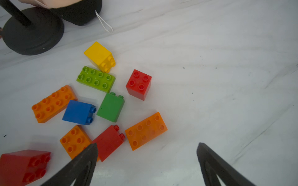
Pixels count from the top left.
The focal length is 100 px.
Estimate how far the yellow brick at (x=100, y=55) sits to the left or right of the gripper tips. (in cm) I'd say 8.3 cm left.
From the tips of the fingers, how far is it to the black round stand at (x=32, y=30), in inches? It's 12.0 in.
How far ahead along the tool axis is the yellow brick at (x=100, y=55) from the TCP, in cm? That'd be 12.5 cm.
